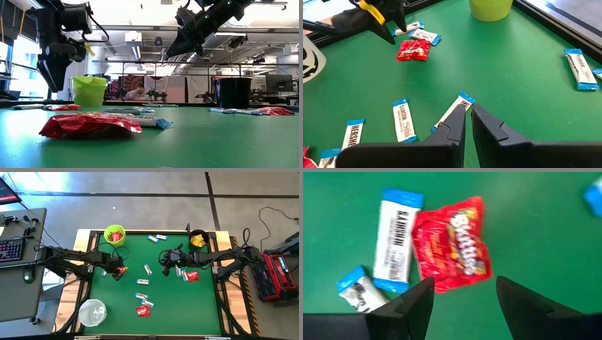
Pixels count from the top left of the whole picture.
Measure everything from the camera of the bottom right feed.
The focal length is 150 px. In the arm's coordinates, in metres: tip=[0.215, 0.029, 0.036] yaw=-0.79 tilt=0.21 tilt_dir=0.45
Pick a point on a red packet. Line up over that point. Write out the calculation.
Red packet: pixel (454, 256)
Going straight down, the gripper lands at: (461, 271)
Error right in the picture ≈ -0.007 m
Error up in the picture ≈ 0.016 m
Picture right, in the arm's axes = (cos(yaw), sin(yaw)) = (cos(-0.79), sin(-0.79)) = (0.704, -0.710)
Picture up, in the arm's axes = (-sin(yaw), cos(yaw)) = (0.710, 0.704)
Move = error right × picture right + error up × picture up = -0.007 × (0.704, -0.710) + 0.016 × (0.710, 0.704) = (0.006, 0.016) m
Goal = tip + move = (0.215, 0.029) + (0.006, 0.016) = (0.221, 0.045) m
Length of the move = √(0.006² + 0.016²) = 0.017 m
Lined up to begin with (within 0.02 m)? 0.017 < 0.02, so yes
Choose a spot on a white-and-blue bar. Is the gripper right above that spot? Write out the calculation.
White-and-blue bar: pixel (396, 242)
Going straight down, the gripper lands at: (461, 271)
Error right in the picture ≈ -0.059 m
Error up in the picture ≈ 0.029 m
Picture right, in the arm's axes = (cos(yaw), sin(yaw)) = (cos(-0.79), sin(-0.79)) = (0.704, -0.710)
Picture up, in the arm's axes = (-sin(yaw), cos(yaw)) = (0.710, 0.704)
Move = error right × picture right + error up × picture up = -0.059 × (0.704, -0.710) + 0.029 × (0.710, 0.704) = (-0.021, 0.062) m
Goal = tip + move = (0.215, 0.029) + (-0.021, 0.062) = (0.194, 0.091) m
Length of the move = √((-0.021)² + 0.062²) = 0.065 m
Lined up (within 0.02 m)? 0.065 ≥ 0.02, so no
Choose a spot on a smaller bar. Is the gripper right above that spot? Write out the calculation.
Smaller bar: pixel (358, 288)
Going straight down, the gripper lands at: (461, 271)
Error right in the picture ≈ -0.097 m
Error up in the picture ≈ -0.014 m
Picture right, in the arm's axes = (cos(yaw), sin(yaw)) = (cos(-0.79), sin(-0.79)) = (0.704, -0.710)
Picture up, in the arm's axes = (-sin(yaw), cos(yaw)) = (0.710, 0.704)
Move = error right × picture right + error up × picture up = -0.097 × (0.704, -0.710) + (-0.014) × (0.710, 0.704) = (-0.078, 0.059) m
Goal = tip + move = (0.215, 0.029) + (-0.078, 0.059) = (0.137, 0.088) m
Length of the move = √((-0.078)² + 0.059²) = 0.098 m
Lined up (within 0.02 m)? 0.098 ≥ 0.02, so no
